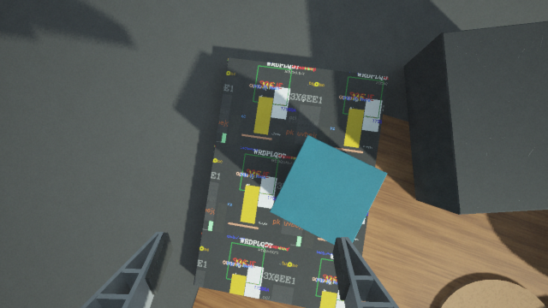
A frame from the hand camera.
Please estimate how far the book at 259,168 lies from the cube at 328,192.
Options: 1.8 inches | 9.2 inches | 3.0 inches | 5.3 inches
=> 3.0 inches
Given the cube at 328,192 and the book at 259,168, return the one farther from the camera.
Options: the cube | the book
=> the book
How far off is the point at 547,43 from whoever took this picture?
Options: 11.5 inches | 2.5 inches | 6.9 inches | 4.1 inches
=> 6.9 inches
